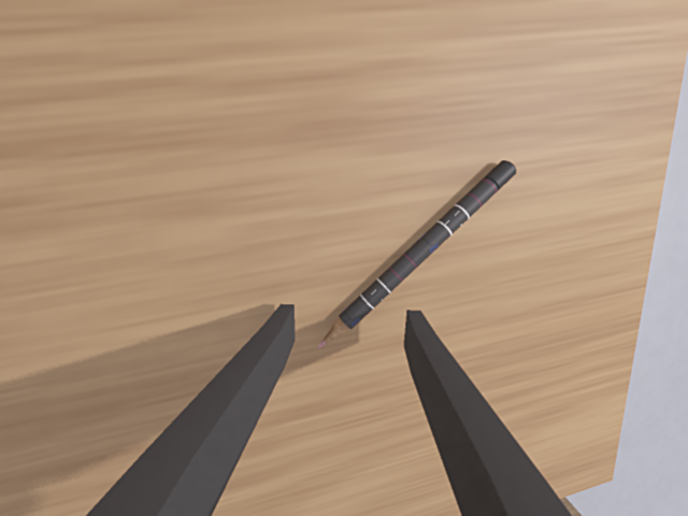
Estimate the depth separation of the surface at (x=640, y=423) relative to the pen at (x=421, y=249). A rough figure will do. 1505 mm
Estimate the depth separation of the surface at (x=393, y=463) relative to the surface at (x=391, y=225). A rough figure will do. 43 mm
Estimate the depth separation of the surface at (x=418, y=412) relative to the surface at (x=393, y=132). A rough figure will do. 47 mm
